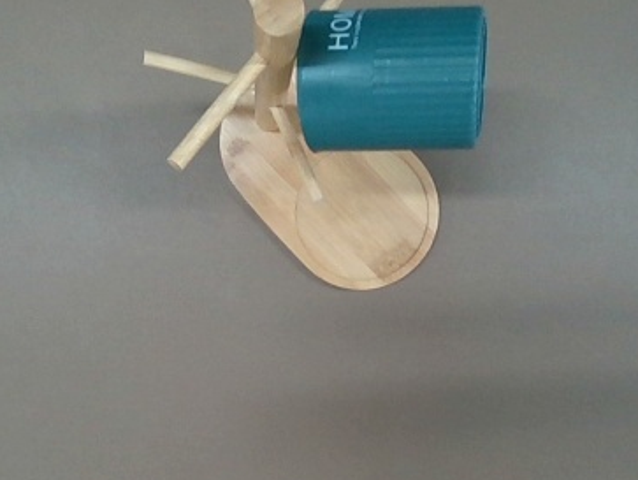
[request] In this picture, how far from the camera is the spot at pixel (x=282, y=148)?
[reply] about 610 millimetres
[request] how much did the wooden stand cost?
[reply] can't tell from the photo
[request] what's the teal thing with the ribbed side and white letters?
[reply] a cup
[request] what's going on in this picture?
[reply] a teal cup with white lettering hangs on a wooden rack with several pegs and a rounded base, set on a plain grey surface.
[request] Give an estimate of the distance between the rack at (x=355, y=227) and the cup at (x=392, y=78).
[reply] about 258 millimetres
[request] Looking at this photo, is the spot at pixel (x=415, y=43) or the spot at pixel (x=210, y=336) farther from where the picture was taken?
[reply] the spot at pixel (x=210, y=336)
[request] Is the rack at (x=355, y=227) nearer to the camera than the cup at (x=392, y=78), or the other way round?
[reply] the cup
